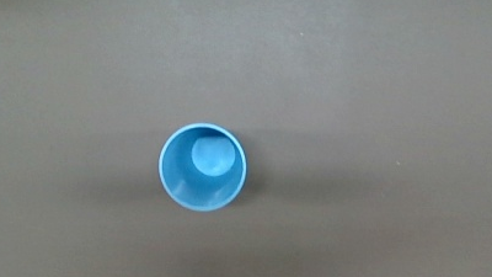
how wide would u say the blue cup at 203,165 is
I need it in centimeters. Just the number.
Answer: 9.0
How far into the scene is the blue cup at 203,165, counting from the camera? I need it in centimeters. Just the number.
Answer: 52.4
